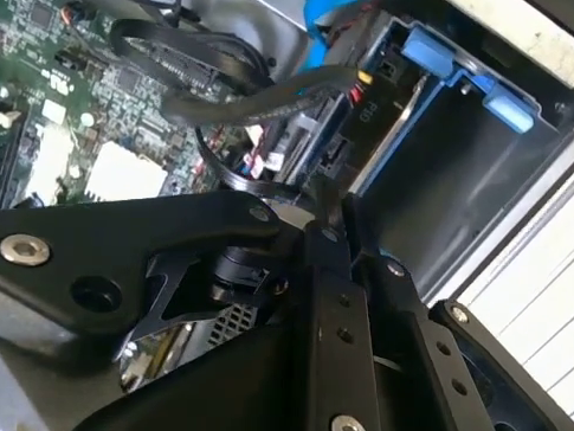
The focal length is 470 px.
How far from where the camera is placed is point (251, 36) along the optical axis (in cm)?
29.2

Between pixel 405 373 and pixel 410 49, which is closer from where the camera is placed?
pixel 405 373

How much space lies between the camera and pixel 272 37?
292mm

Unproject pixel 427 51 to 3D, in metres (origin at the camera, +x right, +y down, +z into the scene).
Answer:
(0.043, -0.051, 0.142)

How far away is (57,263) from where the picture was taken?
0.07 metres

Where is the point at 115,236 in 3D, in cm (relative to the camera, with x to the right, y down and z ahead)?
(-3.1, 0.4, 8.6)

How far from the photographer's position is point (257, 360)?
8.1cm

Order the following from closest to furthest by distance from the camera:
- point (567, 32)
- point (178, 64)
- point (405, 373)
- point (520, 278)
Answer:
point (405, 373) < point (567, 32) < point (178, 64) < point (520, 278)

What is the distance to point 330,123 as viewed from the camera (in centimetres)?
17.1

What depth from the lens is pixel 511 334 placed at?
1.197ft

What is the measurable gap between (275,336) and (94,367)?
31 millimetres

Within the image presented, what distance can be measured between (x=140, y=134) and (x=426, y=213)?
0.20m

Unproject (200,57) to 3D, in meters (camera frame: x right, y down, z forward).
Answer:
(-0.051, -0.093, 0.282)

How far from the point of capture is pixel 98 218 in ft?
0.29

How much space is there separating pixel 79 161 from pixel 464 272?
0.894ft

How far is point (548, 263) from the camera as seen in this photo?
33.3cm

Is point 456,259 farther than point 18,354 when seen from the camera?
Yes

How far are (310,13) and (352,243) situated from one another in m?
0.07

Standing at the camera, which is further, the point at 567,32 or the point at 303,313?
the point at 567,32

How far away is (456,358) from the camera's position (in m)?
0.09

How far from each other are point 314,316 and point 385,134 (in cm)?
9.7

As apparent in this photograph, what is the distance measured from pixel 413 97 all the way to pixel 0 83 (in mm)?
282

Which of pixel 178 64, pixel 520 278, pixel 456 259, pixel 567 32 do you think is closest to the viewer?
pixel 567 32
